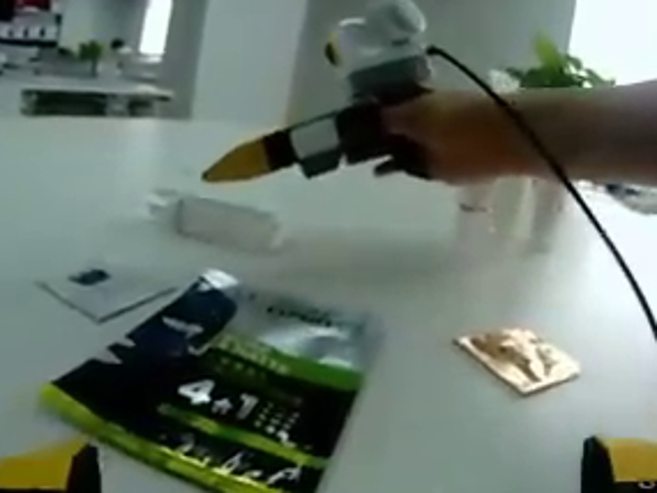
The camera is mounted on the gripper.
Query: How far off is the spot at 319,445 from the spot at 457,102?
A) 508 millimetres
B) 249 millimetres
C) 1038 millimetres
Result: B
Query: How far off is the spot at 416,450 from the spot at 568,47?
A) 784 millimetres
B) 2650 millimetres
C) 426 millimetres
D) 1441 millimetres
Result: B
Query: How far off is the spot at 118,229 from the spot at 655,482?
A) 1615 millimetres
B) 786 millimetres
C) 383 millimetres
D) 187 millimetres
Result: C
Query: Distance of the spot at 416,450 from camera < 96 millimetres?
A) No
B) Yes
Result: A
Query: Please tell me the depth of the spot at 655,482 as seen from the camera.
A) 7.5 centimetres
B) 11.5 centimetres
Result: A
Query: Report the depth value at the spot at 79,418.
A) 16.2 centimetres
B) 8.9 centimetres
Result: A
